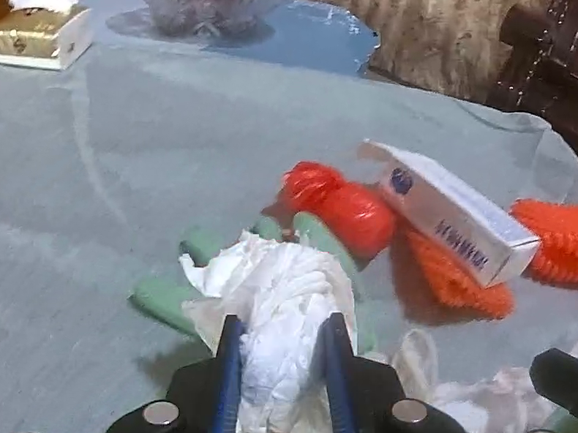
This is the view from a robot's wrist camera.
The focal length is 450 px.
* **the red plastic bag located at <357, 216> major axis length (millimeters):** 77
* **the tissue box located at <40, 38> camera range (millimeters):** 433
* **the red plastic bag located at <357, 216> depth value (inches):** 10.3
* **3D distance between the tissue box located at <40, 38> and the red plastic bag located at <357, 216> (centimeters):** 41.7
